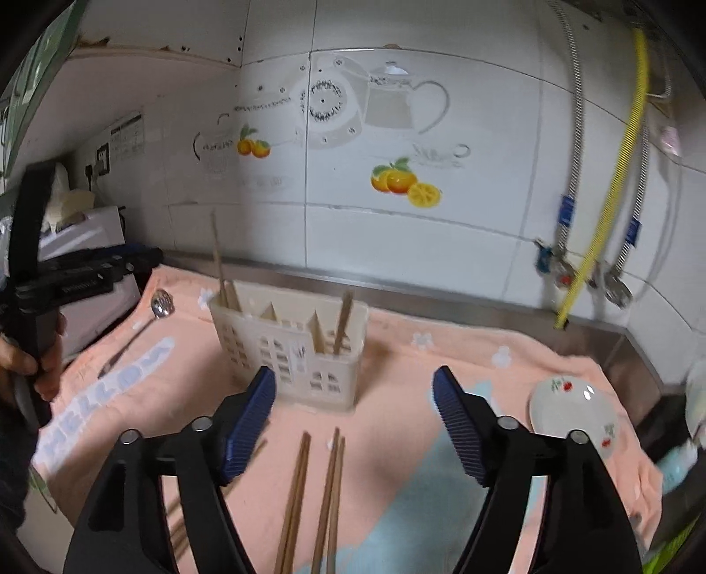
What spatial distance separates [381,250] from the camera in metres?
0.41

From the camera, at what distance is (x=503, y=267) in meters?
0.37

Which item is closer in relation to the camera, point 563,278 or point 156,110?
point 563,278

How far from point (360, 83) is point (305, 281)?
319 millimetres

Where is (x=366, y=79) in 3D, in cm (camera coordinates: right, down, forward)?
(2.0, -30.1, 27.9)

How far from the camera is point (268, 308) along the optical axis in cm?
34.4

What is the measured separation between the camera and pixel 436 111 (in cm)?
28.3

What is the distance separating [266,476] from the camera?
0.26 m

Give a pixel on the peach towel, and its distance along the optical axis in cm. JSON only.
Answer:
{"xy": [397, 353], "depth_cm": 44.6}

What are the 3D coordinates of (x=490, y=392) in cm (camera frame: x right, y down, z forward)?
(22.2, 14.7, 37.8)

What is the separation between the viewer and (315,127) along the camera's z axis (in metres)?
0.33

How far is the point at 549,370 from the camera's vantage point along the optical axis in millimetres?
366

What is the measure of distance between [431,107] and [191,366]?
534mm

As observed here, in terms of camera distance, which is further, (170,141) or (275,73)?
(170,141)

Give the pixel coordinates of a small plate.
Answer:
(574,411)

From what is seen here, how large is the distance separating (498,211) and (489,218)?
0.059 ft

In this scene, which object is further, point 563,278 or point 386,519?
point 563,278

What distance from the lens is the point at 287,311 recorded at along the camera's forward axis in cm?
34.6

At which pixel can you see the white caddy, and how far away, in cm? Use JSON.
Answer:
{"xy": [305, 349], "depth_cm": 28.7}

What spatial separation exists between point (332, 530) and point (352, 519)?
0.03 metres
